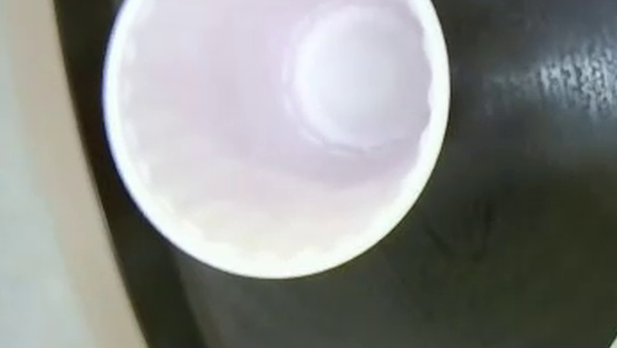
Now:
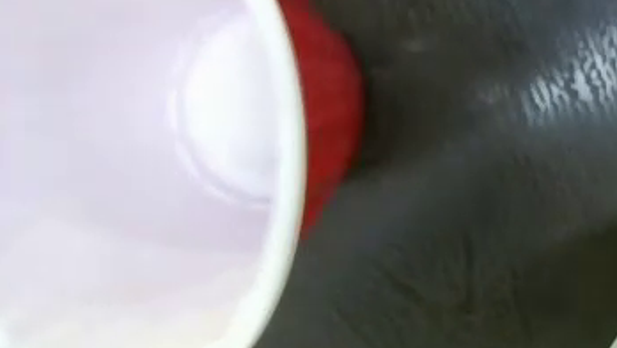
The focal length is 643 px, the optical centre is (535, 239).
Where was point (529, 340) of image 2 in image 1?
[518, 290]
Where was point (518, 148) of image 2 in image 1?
[539, 144]
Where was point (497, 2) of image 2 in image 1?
[544, 36]
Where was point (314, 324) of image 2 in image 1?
hidden
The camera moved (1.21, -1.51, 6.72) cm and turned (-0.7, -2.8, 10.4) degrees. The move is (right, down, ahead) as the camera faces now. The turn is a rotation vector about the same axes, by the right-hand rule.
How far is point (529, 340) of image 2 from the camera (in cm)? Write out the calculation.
Match in image 1: (518, 290)
Lens distortion: small
Without the rotation = (518, 290) rotated by (0.7, 2.8, -10.4) degrees = (558, 282)
Parallax in y = 282 − 340 = -58 px
Pixels from centre = 282 − 239 = 43 px
Depth = (focal length × move down − pixels from centre × move ahead) ÷ parallax = (643 × (-1.51) − 43 × 6.72) ÷ (-58) = (-970.93 − 288.96) ÷ (-58) = -1259.89 ÷ (-58) = 21.7 cm
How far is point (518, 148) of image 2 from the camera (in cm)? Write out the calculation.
Match in image 1: (539, 144)
Lens distortion: small
Without the rotation = (539, 144) rotated by (0.7, 2.8, -10.4) degrees = (552, 134)
Parallax in x = 552 − 518 = 34 px
Pixels from centre = 552 − 535 = 17 px
Depth = (focal length × move right − pixels from centre × move ahead) ÷ parallax = (643 × 1.21 − 17 × 6.72) ÷ 34 = (778.03 − 114.24) ÷ 34 = 663.79 ÷ 34 = 19.5 cm
